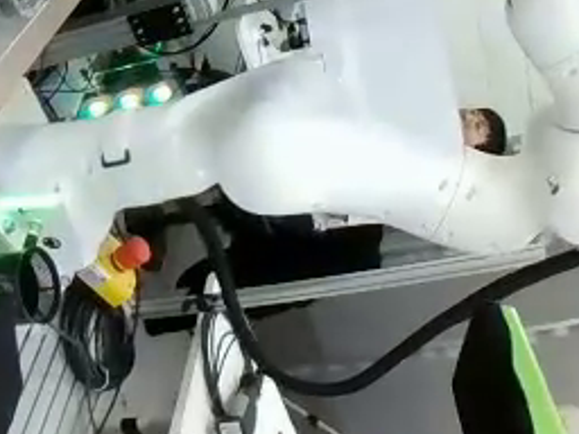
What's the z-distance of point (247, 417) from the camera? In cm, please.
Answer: 132 centimeters
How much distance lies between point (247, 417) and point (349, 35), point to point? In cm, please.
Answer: 100 centimeters
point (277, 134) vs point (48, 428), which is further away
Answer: Point (48, 428)
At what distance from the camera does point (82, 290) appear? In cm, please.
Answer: 104 centimeters
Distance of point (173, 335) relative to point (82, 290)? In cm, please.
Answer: 25 centimeters
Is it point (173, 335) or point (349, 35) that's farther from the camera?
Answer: Point (349, 35)
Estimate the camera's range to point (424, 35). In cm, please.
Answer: 184 centimeters
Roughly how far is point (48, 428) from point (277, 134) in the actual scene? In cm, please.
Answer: 48 centimeters
